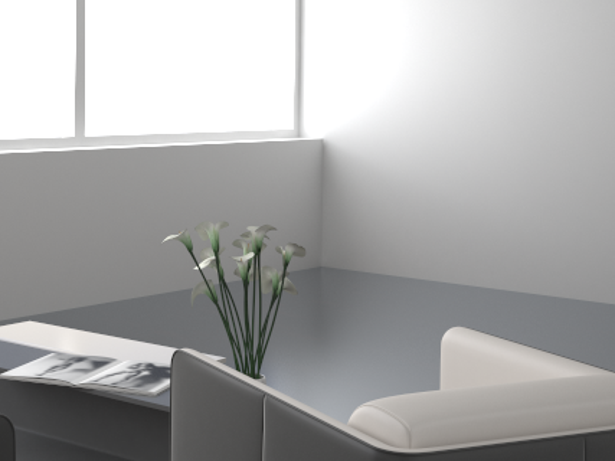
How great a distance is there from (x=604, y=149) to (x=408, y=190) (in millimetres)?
1339

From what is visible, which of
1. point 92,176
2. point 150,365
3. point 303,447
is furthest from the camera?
point 92,176

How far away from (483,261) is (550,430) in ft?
19.0

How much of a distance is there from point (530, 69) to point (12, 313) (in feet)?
11.1

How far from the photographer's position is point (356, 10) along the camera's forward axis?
839 cm

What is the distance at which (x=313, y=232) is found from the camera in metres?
8.64

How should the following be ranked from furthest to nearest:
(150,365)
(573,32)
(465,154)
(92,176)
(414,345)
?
(465,154)
(573,32)
(92,176)
(414,345)
(150,365)

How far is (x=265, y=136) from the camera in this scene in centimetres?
847

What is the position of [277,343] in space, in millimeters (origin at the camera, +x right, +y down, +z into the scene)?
(-151, 536, 6155)

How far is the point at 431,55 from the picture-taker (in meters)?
8.09

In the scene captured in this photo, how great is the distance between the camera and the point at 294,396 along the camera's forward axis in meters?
5.13

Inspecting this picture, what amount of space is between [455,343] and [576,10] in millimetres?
4798

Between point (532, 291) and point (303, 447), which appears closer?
point (303, 447)

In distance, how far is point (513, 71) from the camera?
776 cm

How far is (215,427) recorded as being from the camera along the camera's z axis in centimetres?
263

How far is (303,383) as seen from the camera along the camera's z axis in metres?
5.36

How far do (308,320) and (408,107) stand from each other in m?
2.03

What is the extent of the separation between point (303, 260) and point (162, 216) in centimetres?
143

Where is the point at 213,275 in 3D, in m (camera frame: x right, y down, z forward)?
(-0.58, 0.28, 7.85)

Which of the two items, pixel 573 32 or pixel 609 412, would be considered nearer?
pixel 609 412

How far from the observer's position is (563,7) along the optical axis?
753 centimetres

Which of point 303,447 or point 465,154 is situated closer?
point 303,447

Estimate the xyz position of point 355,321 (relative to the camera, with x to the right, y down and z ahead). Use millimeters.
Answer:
(240, 471, 6764)
